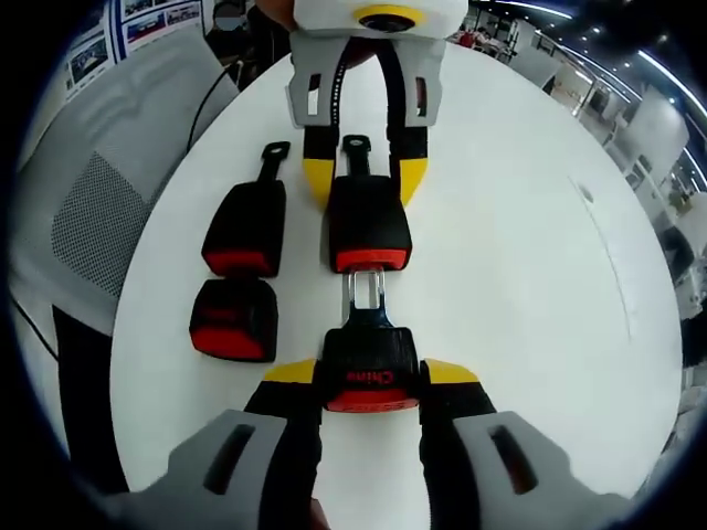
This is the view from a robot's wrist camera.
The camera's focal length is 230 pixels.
Prompt: What's the camera depth reading for the spot at (270, 272)? [meters]
Response: ~0.136 m

Prompt: Which is the closer of the two, the spot at (372, 430) or the spot at (382, 144)?
Response: the spot at (372, 430)

Prompt: How far is the spot at (200, 362) from the spot at (493, 213)? [meters]
Response: ~0.270 m

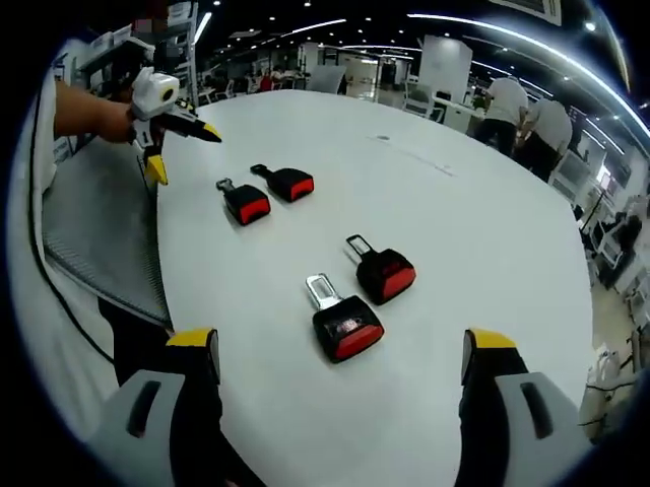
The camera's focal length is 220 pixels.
Prompt: What's the camera depth reading for the spot at (215, 79)? [meters]
Response: ~2.770 m

Prompt: Which is the closer of the two, the spot at (347, 125) or the spot at (354, 239)?
Response: the spot at (354, 239)

Prompt: How far is the spot at (248, 101) from the spot at (397, 374)? [meters]
Response: ~1.448 m

